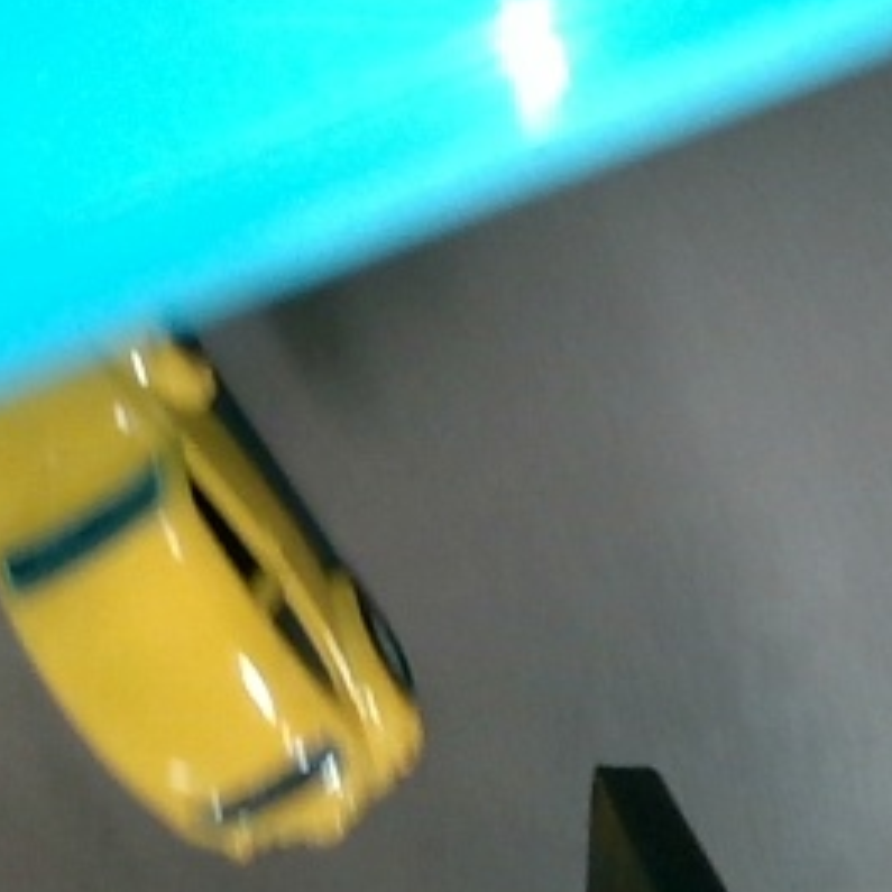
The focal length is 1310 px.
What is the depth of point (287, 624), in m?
0.200
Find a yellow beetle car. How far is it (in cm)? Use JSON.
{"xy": [180, 597], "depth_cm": 19.4}
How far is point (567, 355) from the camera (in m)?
0.216
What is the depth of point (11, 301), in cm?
21.3
